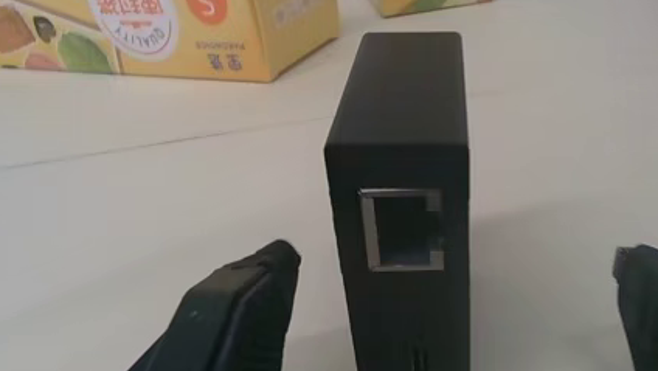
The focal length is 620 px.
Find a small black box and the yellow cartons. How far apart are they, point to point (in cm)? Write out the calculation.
Small black box: pixel (398, 221), depth ~ 8.8 cm
Yellow cartons: pixel (124, 11), depth ~ 27.2 cm
Gap in the image plane ~ 15.4 cm
Depth gap = 27.2 - 8.8 = 18.4 cm
Total distance = sqrt(gap in the image plane**2 + depth gap**2) = sqrt(15.4**2 + 18.4**2) = 24.0 cm
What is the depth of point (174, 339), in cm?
6.8
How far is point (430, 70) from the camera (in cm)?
11.1
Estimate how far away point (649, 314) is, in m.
0.09
